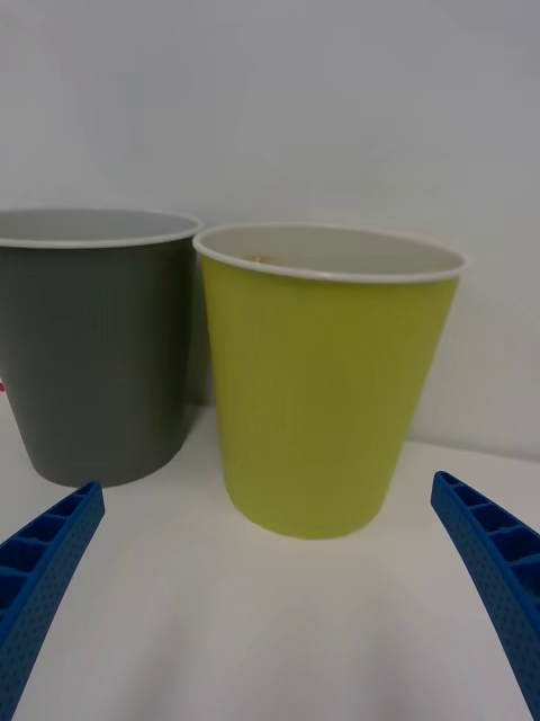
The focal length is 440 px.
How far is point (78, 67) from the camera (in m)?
0.419
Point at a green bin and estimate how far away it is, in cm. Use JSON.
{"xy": [322, 393], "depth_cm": 29.7}
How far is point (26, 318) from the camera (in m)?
0.320
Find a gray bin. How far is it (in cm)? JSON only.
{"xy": [96, 350], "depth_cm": 34.0}
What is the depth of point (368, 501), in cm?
37.1
